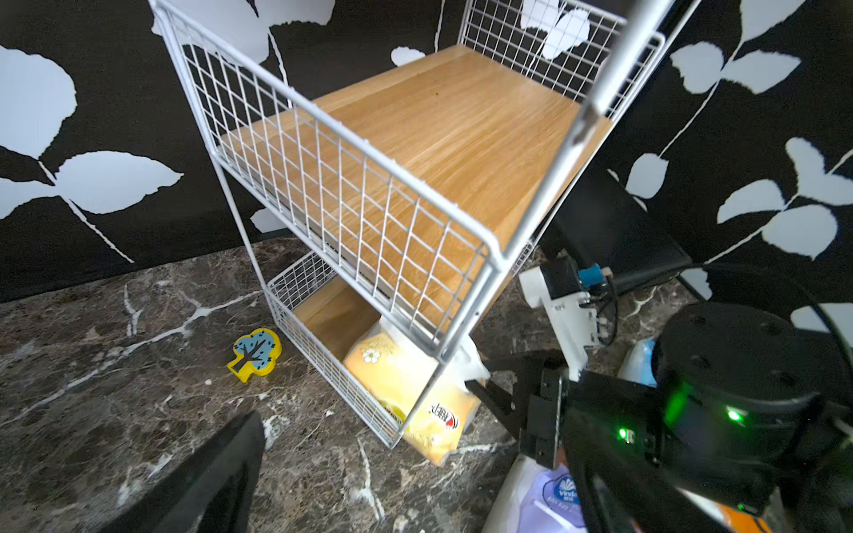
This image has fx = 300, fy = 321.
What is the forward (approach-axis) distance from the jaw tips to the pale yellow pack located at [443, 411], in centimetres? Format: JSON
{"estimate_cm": 12.7}
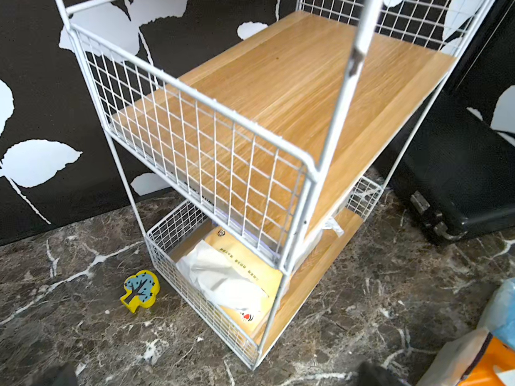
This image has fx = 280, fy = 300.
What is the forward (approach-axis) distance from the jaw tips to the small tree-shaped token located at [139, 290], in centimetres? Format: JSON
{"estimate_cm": 24.8}
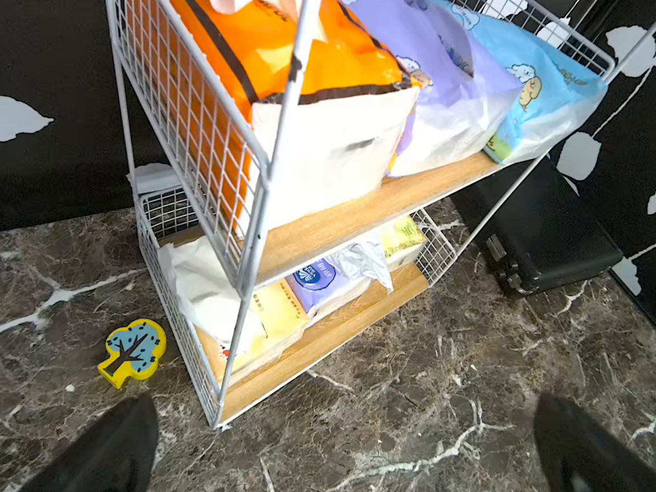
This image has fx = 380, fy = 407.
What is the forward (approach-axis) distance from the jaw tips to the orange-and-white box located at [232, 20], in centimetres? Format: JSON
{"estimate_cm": 10.1}
